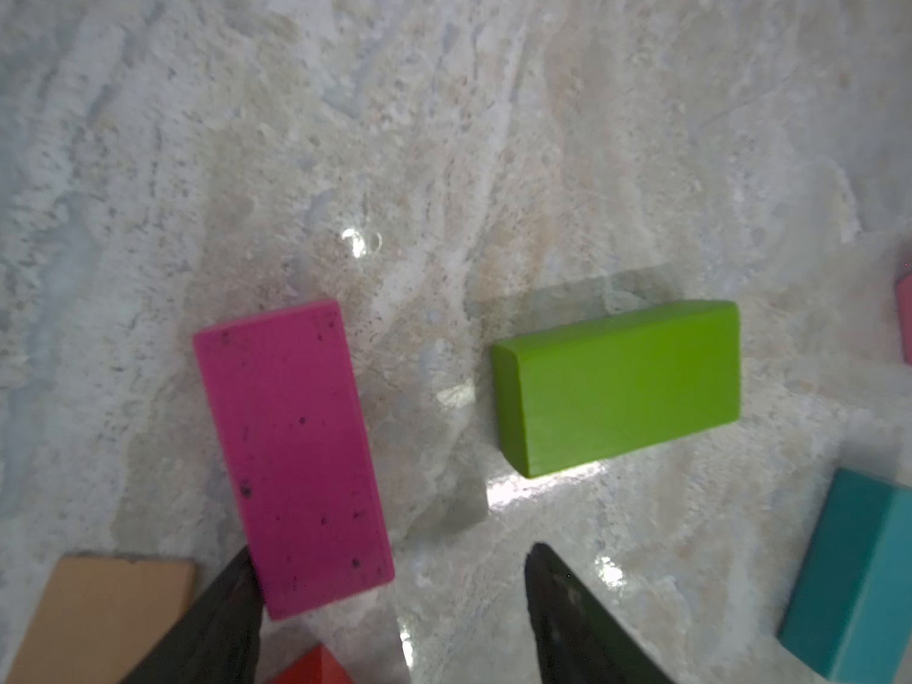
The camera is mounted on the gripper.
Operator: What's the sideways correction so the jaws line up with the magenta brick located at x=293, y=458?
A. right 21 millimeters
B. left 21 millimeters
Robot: B
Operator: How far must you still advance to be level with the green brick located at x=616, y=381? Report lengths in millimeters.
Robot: 16 millimeters
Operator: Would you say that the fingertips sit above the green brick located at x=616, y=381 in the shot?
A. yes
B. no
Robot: B
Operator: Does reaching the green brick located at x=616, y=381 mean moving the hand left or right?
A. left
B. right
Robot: B
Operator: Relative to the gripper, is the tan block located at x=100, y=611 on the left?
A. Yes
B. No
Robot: A
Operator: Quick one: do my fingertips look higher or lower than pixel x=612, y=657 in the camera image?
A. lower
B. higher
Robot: B
